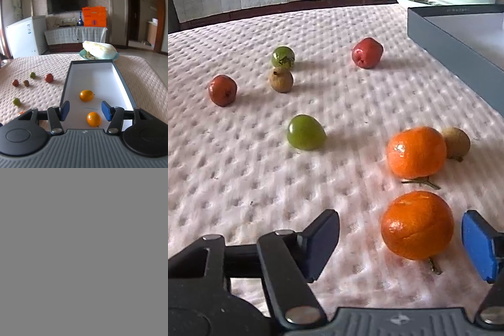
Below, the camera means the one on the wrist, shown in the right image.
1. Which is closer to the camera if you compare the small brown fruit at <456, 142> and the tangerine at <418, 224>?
The tangerine.
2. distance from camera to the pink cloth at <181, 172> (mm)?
251 mm.
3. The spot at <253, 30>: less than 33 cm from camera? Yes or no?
No.
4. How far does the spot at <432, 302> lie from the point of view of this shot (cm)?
15.5 cm.
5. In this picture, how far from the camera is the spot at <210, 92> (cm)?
31.2 cm.
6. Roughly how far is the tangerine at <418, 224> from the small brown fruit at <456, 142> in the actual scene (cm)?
9.3 cm.
